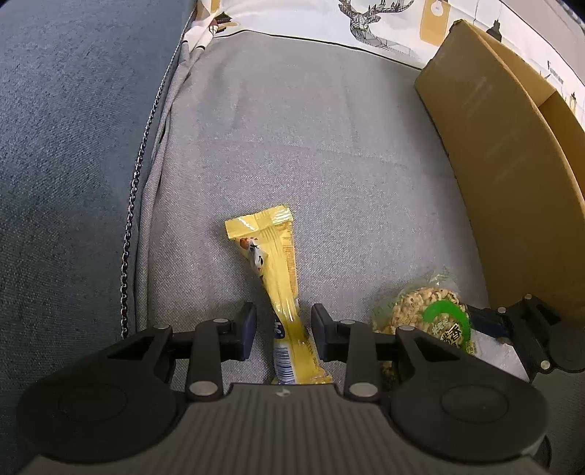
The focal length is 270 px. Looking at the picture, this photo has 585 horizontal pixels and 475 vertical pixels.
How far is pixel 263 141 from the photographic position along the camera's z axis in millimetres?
222

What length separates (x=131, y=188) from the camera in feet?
0.484

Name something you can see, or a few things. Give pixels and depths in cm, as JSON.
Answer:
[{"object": "grey seat cushion", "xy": [311, 146], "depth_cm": 22.8}, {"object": "long yellow snack bar", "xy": [280, 263], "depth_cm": 15.1}, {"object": "blue cushion", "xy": [73, 146], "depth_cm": 7.9}]

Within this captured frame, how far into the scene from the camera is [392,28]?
0.348 m

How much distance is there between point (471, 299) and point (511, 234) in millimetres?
72

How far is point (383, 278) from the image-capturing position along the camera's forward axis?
7.73 inches

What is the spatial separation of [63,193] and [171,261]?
3.76 inches

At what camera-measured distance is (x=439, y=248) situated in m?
0.216

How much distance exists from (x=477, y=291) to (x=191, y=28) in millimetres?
448

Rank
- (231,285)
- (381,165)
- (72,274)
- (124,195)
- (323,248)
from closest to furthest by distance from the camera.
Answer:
(72,274), (124,195), (231,285), (323,248), (381,165)

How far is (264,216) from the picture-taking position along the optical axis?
0.161 metres

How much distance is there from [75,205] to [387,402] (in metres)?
0.124

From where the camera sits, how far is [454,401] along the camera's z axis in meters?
0.046

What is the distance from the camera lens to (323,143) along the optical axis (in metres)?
0.231

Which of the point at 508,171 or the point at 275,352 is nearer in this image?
the point at 275,352

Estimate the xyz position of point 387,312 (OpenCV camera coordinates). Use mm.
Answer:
(74, 49, 182)

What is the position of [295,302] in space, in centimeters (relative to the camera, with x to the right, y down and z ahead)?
(0.6, 3.2, 14.8)

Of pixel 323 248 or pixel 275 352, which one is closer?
pixel 275 352
